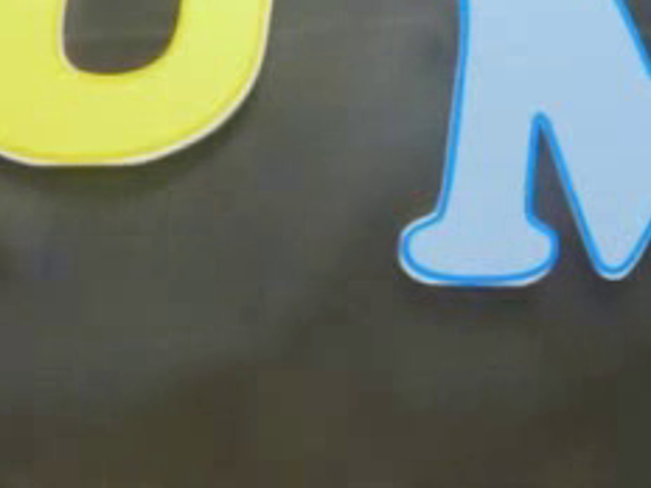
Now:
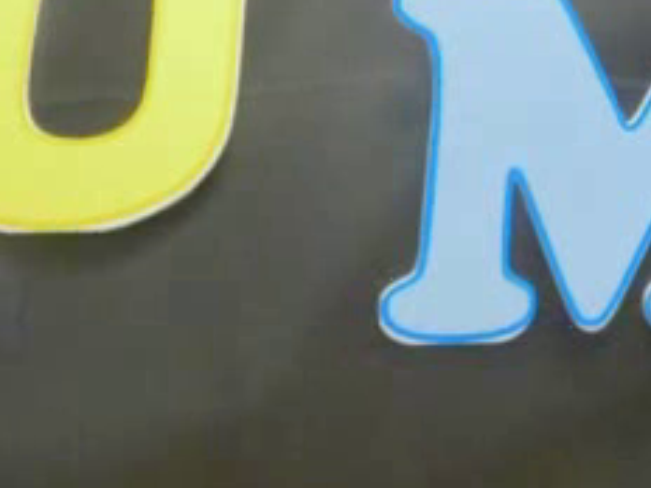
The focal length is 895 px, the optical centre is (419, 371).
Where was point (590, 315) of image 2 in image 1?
[612, 262]
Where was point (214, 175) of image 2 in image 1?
[242, 112]
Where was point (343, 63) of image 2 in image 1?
[373, 6]
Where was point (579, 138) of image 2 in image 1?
[606, 87]
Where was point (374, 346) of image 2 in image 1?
[395, 285]
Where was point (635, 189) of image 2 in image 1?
out of view
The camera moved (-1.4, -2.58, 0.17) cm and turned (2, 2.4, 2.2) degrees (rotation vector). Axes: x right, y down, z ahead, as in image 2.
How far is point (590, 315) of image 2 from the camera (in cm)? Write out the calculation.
Match in image 1: (612, 262)
Lens distortion: too large to triangulate
Estimated depth ≈ 65.5 cm
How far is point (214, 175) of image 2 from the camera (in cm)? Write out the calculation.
Match in image 1: (242, 112)
Lens distortion: too large to triangulate
Estimated depth ≈ 63.4 cm
